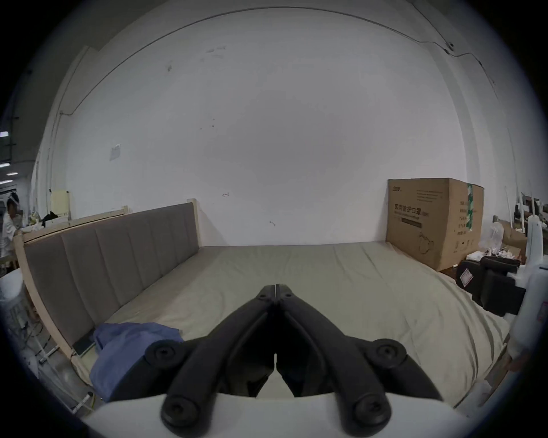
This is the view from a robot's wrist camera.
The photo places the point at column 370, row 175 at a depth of 105.7cm.
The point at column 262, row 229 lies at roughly 117.8cm from the camera.
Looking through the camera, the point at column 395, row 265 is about 70.2cm away.
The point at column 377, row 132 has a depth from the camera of 97.7cm.
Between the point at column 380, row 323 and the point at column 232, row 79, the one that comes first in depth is the point at column 380, row 323.
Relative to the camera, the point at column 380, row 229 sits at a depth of 112.7cm.
